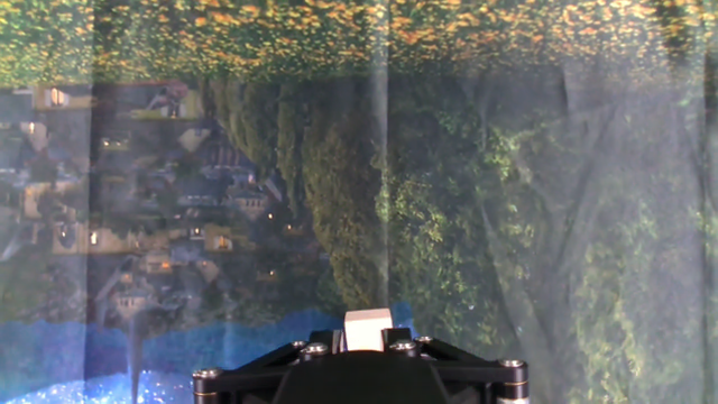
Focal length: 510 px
(1) Distance of the spot at pixel (58, 36) from the lens?
A) 34 cm
B) 18 cm
Solution: A) 34 cm
(2) Distance of the spot at pixel (436, 140) from the lens?
A) 60 cm
B) 34 cm
Solution: B) 34 cm
(3) Distance of the spot at pixel (654, 38) from the lens?
A) 22 cm
B) 34 cm
Solution: B) 34 cm
(4) Distance of the spot at pixel (627, 183) from the lens?
A) 34 cm
B) 75 cm
C) 7 cm
D) 16 cm
Solution: A) 34 cm
(5) Distance of the spot at pixel (656, 69) from the lens?
A) 18 cm
B) 34 cm
C) 9 cm
D) 5 cm
Solution: B) 34 cm
